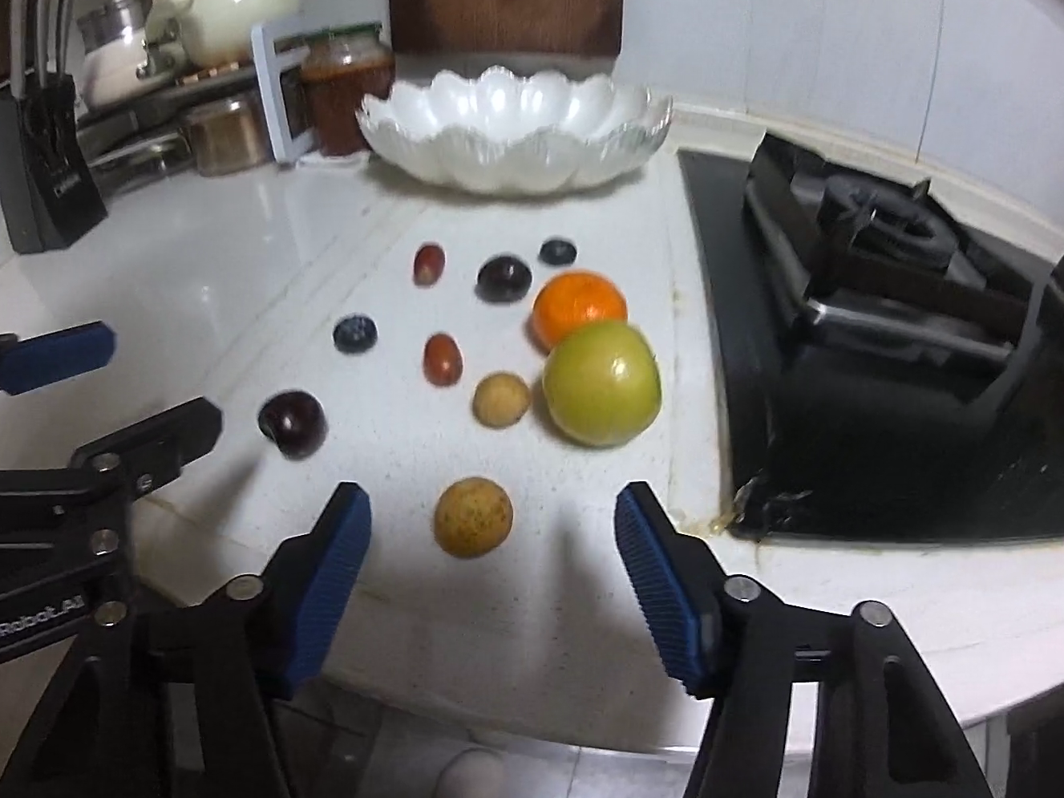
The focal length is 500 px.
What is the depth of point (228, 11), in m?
0.387
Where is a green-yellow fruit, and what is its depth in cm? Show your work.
Location: (603, 389)
Edges: (582, 327), (621, 444)
Apparent span = √((621 - 582)² + (444 - 327)²) = 123 px
Real span ≈ 4.6 cm
Depth = focal length × real span / apparent span = 500 × 4.6 / 123 = 18.7 cm
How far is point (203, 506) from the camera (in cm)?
17.6
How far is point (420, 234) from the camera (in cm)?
34.0
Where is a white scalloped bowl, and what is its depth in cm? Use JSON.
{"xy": [487, 118], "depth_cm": 50.0}
